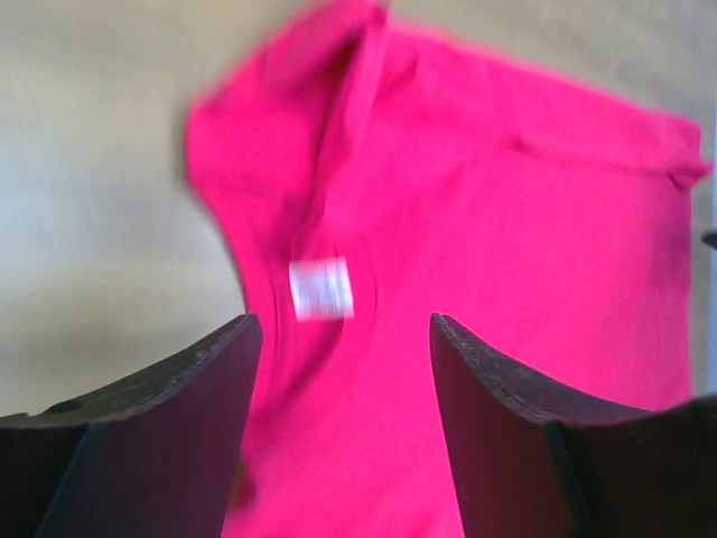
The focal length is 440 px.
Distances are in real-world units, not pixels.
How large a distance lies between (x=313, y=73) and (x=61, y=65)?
0.397 feet

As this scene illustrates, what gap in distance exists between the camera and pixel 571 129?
41.1 cm

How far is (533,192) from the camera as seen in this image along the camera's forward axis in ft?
1.25

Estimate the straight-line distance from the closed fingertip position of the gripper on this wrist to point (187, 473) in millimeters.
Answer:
74

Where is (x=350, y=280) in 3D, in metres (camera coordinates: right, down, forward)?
(-0.007, 0.003, 0.277)

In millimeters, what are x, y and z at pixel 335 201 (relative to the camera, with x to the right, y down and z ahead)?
(-16, -45, 266)

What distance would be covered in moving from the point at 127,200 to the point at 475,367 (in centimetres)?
18.8

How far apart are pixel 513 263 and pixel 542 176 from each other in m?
0.09

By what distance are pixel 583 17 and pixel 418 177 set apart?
28.3 centimetres

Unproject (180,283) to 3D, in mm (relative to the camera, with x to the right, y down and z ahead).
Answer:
(-93, 4, 224)

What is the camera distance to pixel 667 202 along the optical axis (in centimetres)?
53.0

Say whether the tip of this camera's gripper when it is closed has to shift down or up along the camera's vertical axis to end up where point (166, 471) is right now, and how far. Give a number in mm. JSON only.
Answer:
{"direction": "down", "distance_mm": 18}

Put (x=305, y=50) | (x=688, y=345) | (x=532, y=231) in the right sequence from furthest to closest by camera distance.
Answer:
(x=688, y=345), (x=532, y=231), (x=305, y=50)

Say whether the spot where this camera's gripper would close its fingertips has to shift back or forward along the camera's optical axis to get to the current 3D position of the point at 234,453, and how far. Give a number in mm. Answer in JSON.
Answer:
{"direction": "back", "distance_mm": 32}

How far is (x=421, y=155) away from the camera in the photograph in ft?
1.00

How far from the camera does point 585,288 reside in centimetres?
43.0

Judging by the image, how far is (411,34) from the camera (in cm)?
29.7

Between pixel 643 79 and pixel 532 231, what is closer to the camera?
pixel 532 231

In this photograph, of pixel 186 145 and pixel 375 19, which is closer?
pixel 186 145

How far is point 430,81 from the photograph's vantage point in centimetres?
29.2

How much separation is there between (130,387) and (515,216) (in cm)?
33.7

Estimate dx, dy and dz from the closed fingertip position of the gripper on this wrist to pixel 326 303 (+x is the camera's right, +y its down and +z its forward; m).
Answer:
(-0.016, 0.001, 0.119)

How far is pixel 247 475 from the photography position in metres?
0.24

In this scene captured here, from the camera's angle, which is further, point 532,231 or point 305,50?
point 532,231

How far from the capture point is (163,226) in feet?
0.72

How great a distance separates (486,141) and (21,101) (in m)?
0.29

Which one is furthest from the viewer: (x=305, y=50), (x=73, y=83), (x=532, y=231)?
(x=532, y=231)
